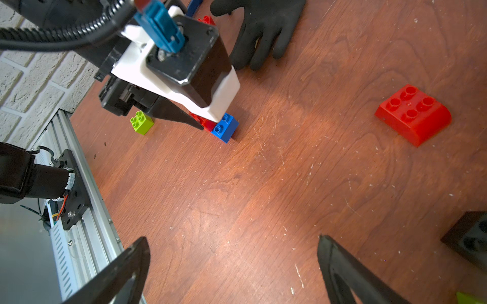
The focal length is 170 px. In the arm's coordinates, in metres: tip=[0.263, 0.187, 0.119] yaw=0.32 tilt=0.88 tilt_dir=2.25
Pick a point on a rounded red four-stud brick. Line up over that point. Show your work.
Rounded red four-stud brick: at (414, 114)
Going straight down, the gripper lands at: (274, 230)
Offset right in the image: about 0.138 m
Offset up in the image: about 0.099 m
Image right, in the arm's axes = (cos(yaw), sin(yaw)) = (cos(0.32), sin(0.32)) = (0.949, 0.315)
Image up, in the arm's axes = (-sin(yaw), cos(yaw)) = (-0.315, 0.949)
Move = offset right * image right + offset up * image up = 0.138 * (0.949, 0.315) + 0.099 * (-0.315, 0.949) = (0.100, 0.137) m
Goal = tip + move = (0.263, 0.187) + (0.100, 0.137) = (0.363, 0.324) m
Distance to move = sqrt(0.100^2 + 0.137^2) = 0.170 m
Lined up already (within 0.02 m)? 0.170 >= 0.02, so no
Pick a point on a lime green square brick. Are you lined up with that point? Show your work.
Lime green square brick: at (141, 122)
Going straight down, the gripper lands at: (274, 230)
Offset right in the image: about -0.237 m
Offset up in the image: about 0.167 m
Image right, in the arm's axes = (cos(yaw), sin(yaw)) = (cos(0.32), sin(0.32)) = (0.949, 0.315)
Image up, in the arm's axes = (-sin(yaw), cos(yaw)) = (-0.315, 0.949)
Move = offset right * image right + offset up * image up = -0.237 * (0.949, 0.315) + 0.167 * (-0.315, 0.949) = (-0.278, 0.084) m
Goal = tip + move = (0.263, 0.187) + (-0.278, 0.084) = (-0.015, 0.271) m
Distance to move = sqrt((-0.278)^2 + 0.084^2) = 0.290 m
Lined up (within 0.02 m)? 0.290 >= 0.02, so no
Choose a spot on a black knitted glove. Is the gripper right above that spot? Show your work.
Black knitted glove: at (263, 31)
Going straight down, the gripper lands at: (274, 230)
Offset right in the image: about 0.004 m
Offset up in the image: about 0.263 m
Image right, in the arm's axes = (cos(yaw), sin(yaw)) = (cos(0.32), sin(0.32)) = (0.949, 0.315)
Image up, in the arm's axes = (-sin(yaw), cos(yaw)) = (-0.315, 0.949)
Move = offset right * image right + offset up * image up = 0.004 * (0.949, 0.315) + 0.263 * (-0.315, 0.949) = (-0.079, 0.251) m
Goal = tip + move = (0.263, 0.187) + (-0.079, 0.251) = (0.184, 0.438) m
Distance to move = sqrt((-0.079)^2 + 0.251^2) = 0.263 m
Lined up (within 0.02 m)? 0.263 >= 0.02, so no
